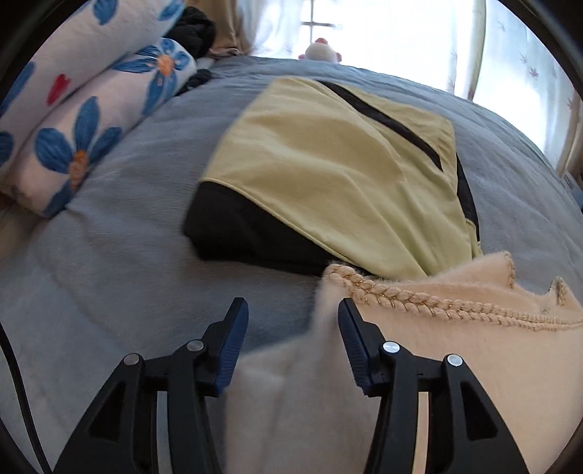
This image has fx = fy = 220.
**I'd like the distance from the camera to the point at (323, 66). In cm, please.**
~56 cm

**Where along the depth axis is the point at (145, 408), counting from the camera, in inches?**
~2 in

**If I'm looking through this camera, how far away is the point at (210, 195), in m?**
~0.16 m

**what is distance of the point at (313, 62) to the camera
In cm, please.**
~60 cm

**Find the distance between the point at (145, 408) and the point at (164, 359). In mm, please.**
~24 mm

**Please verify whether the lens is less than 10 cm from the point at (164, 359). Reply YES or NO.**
YES

